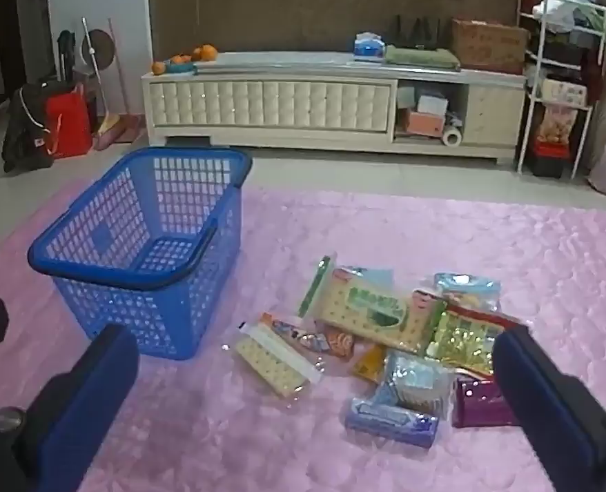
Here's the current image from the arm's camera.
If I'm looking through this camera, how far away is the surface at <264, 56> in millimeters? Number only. 1746
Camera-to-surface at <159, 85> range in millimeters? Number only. 1705
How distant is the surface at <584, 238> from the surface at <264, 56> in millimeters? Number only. 1578
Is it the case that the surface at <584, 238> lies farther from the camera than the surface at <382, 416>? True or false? True
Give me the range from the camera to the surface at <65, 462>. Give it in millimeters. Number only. 68
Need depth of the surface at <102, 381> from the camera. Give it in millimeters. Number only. 89
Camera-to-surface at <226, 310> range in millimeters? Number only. 465
